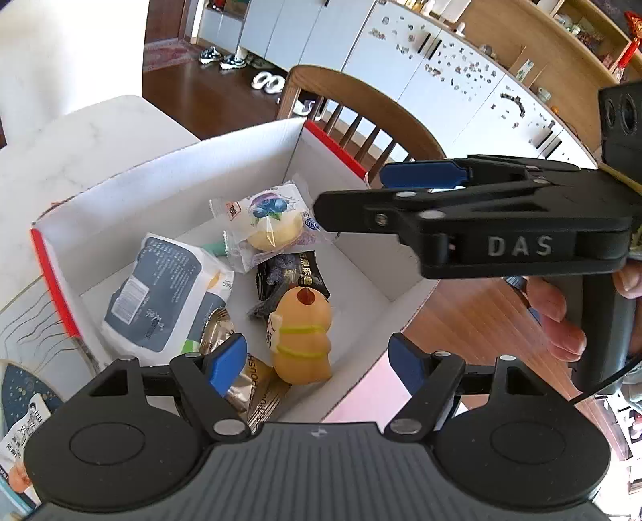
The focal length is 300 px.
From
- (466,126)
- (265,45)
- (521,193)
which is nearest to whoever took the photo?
(521,193)

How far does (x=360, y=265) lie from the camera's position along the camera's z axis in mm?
346

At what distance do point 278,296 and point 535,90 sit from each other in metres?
1.90

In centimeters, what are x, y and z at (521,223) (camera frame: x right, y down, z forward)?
(5.7, -1.2, 7.0)

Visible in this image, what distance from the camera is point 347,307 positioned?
0.32m

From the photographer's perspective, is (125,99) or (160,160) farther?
(125,99)

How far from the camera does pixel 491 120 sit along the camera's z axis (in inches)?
49.71

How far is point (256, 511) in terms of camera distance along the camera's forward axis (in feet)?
0.12

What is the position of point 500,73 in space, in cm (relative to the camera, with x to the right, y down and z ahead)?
(93.6, -98.6, 107.9)

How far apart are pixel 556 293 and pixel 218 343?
0.735ft

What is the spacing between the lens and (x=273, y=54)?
180.9cm

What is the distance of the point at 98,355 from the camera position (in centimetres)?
13.9

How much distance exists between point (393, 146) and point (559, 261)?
2.202 ft

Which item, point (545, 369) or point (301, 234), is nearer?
point (301, 234)

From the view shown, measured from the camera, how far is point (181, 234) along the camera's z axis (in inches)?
11.48

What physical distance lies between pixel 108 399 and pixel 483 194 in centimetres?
13.1

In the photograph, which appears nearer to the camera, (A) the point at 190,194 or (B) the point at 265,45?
(A) the point at 190,194

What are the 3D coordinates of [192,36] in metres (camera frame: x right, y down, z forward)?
(-1.200, -2.194, 2.036)

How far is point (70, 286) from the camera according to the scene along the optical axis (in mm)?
187

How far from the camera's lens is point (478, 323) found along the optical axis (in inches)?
57.90

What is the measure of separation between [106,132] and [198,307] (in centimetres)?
33.0

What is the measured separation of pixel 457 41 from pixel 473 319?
1.52m

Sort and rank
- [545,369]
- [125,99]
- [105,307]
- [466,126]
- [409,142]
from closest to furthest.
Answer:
[105,307] < [125,99] < [409,142] < [466,126] < [545,369]
